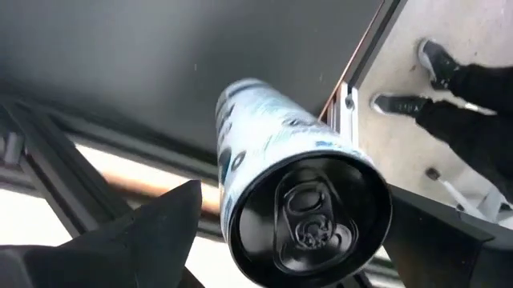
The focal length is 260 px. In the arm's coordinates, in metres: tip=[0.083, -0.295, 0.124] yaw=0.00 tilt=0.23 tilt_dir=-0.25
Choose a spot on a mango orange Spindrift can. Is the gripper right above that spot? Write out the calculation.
Mango orange Spindrift can: pixel (307, 202)
Going straight down, the gripper lands at: (282, 191)
Offset right in the image ≈ -0.001 m
Offset up in the image ≈ 0.014 m, ignoring height (the point only appears below the landing spot because of the viewpoint)
Image right, in the arm's axes = (cos(yaw), sin(yaw)) = (cos(0.00), sin(0.00)) = (1.000, 0.000)
Image up, in the arm's axes = (-sin(yaw), cos(yaw)) = (0.000, 1.000)
Move = offset right × image right + offset up × image up = -0.001 × (1.000, 0.000) + 0.014 × (0.000, 1.000) = (-0.001, 0.014) m
Target = tip + move = (0.083, -0.295) + (-0.001, 0.014) = (0.082, -0.281) m
Distance to move = √((-0.001)² + 0.014²) = 0.014 m
Lined up (within 0.02 m)? 0.014 < 0.02, so yes
